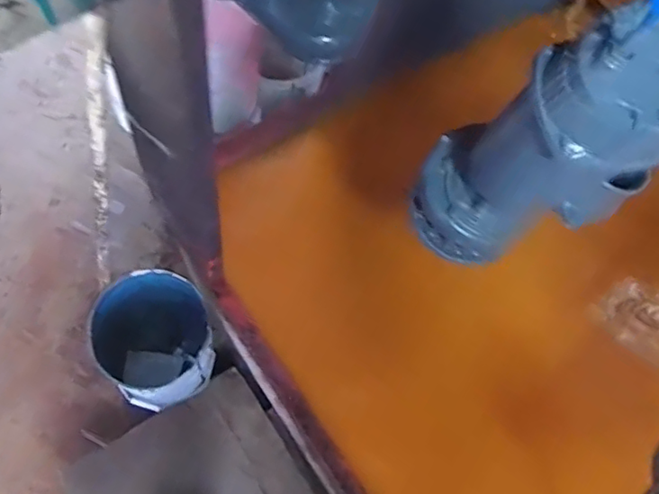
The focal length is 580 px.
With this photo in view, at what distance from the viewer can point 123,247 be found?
1772mm

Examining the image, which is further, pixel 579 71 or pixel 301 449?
pixel 301 449

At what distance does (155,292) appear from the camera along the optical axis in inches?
57.94

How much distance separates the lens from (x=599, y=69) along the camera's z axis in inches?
20.07

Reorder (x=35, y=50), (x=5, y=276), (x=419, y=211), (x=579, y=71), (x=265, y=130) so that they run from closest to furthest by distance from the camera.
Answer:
1. (x=579, y=71)
2. (x=419, y=211)
3. (x=265, y=130)
4. (x=5, y=276)
5. (x=35, y=50)

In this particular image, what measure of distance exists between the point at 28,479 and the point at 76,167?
89.6 centimetres

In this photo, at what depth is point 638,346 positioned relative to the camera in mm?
1292

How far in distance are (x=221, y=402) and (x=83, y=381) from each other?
1.412ft

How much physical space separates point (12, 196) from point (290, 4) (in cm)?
120.5

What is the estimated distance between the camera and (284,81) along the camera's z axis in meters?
1.675

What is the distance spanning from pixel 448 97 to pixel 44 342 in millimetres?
1302

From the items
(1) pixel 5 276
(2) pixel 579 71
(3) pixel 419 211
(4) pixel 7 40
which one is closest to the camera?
(4) pixel 7 40

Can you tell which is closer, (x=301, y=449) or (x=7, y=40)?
(x=7, y=40)

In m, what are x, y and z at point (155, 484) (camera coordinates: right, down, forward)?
(-0.430, 0.586, 1.406)

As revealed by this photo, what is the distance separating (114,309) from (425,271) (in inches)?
30.27

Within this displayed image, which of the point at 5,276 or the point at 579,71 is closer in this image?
the point at 579,71

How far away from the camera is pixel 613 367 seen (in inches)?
47.95

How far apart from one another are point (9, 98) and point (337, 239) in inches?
57.09

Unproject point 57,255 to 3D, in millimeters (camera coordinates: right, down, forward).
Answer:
(-835, 29, 1691)

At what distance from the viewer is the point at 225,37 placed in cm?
124.5

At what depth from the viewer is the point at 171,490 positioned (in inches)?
55.75

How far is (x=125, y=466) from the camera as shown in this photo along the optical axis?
4.585 feet

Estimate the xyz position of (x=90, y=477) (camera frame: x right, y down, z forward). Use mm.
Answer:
(-583, 563, 1372)
